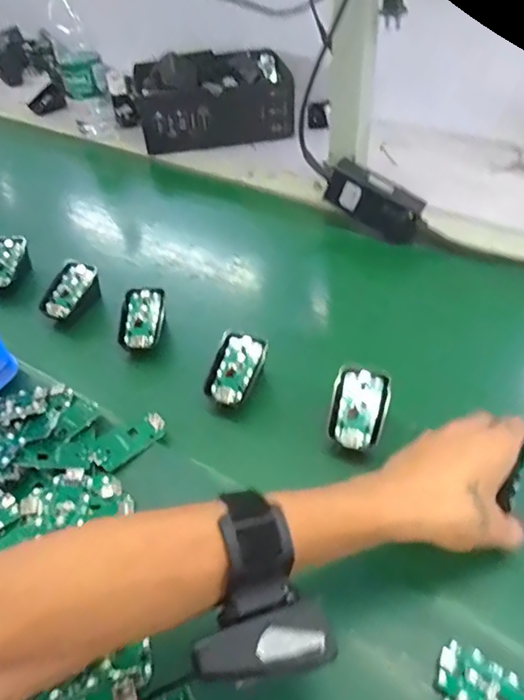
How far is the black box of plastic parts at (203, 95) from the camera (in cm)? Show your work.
Edges: (138, 107), (294, 88)
Physical size ≈ 25.4 cm
Size in pixels = √((294 − 138)² + (107 − 88)²) = 157 px
Focal length ≈ 530 px
Distance from the camera = focal length × physical size / size in pixels = 530 × 25.4 / 157 = 85.7 cm
